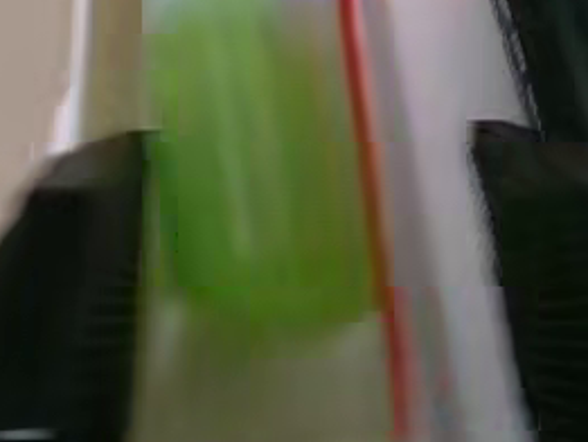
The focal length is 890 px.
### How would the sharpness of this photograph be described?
Very blurry

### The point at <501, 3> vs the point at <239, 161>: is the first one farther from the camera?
yes

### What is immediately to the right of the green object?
A thin red strip

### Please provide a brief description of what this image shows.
The image shows a blurred close-up of a green object beside a thin red strip against a pale background, with dark gripper fingers on the left and right.

